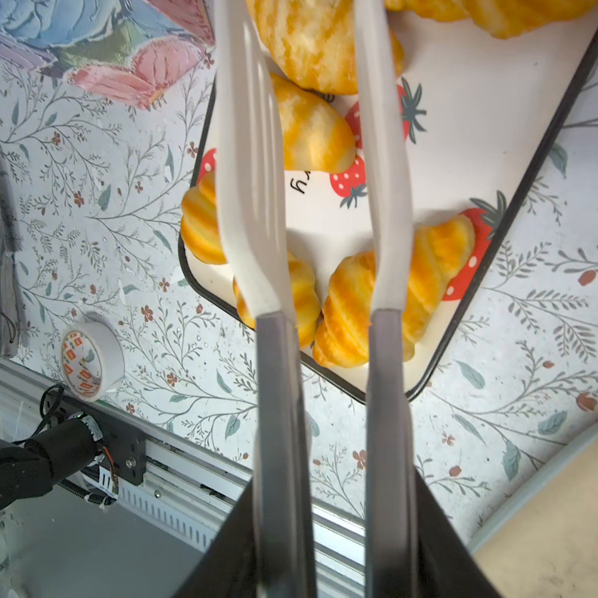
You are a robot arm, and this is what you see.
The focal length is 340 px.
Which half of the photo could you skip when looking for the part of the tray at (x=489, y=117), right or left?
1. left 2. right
1. left

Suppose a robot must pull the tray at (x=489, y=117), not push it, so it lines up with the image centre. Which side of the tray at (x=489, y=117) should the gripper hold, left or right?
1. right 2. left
2. left

